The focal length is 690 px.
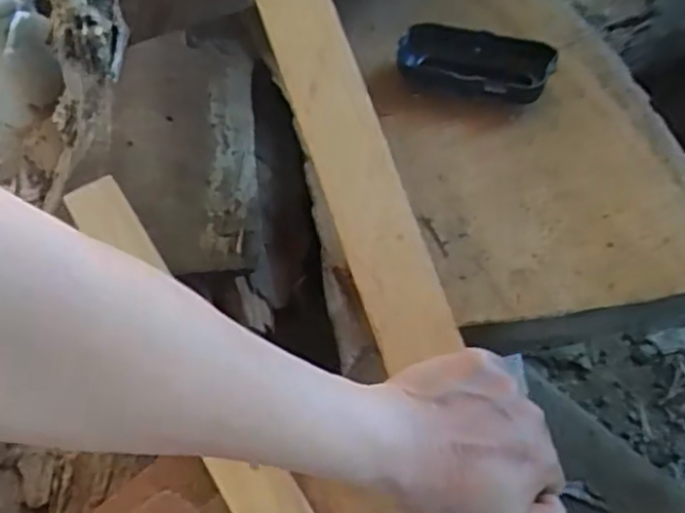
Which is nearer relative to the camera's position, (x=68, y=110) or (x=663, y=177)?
(x=663, y=177)

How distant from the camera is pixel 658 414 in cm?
85.0

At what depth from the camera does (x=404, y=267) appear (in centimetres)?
40.7

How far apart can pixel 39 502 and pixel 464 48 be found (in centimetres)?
50.8

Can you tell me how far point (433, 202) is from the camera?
1.487 feet

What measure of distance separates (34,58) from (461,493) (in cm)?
87.7

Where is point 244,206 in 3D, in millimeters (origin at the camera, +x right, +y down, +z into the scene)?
(-100, -51, 708)

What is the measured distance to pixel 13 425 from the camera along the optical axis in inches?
8.39

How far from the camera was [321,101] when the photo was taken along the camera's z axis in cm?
43.2

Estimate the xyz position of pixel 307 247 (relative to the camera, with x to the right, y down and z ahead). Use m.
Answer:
(-0.037, -0.010, 0.734)

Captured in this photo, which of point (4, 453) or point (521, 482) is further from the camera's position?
point (4, 453)

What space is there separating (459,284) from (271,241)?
34.9 cm

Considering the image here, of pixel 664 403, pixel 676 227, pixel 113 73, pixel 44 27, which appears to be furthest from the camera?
pixel 44 27

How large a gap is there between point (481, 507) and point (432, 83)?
0.316 metres

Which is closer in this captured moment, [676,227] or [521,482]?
[521,482]

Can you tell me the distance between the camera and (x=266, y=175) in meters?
0.780

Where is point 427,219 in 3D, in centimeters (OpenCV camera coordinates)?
(5.5, -2.4, 44.5)

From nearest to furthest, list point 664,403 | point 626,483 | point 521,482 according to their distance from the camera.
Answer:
point 521,482, point 626,483, point 664,403

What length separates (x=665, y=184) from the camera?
447 millimetres

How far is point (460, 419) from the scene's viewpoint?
34.9 cm

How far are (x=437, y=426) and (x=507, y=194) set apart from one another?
0.585 feet

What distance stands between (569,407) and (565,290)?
0.353 meters

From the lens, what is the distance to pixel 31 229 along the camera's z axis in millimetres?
200
